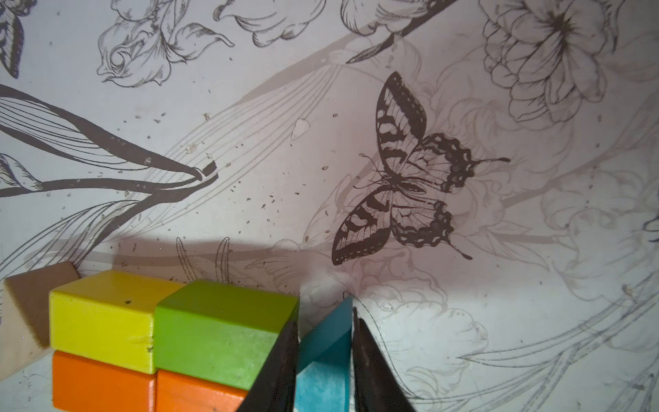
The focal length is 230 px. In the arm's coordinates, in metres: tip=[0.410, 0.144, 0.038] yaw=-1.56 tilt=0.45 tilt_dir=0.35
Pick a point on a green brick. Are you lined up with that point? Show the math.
Green brick: pixel (221, 320)
Spot straight below the gripper: (333, 305)
Gap right in the picture ≈ -0.046 m
Gap up in the picture ≈ 0.002 m
Picture right, in the arm's axes = (cos(yaw), sin(yaw)) = (cos(-1.56), sin(-1.56)) = (0.011, -1.000)
Picture up, in the arm's axes = (-sin(yaw), cos(yaw)) = (1.000, 0.011)
Move = gap right × picture right + gap up × picture up = -0.046 × (0.011, -1.000) + 0.002 × (1.000, 0.011) = (0.001, 0.046) m
Goal = tip + move = (0.410, 0.144) + (0.001, 0.046) = (0.411, 0.190) m
Distance to move = √(0.001² + 0.046²) = 0.046 m
Lined up (within 0.02 m)? 0.046 ≥ 0.02, so no
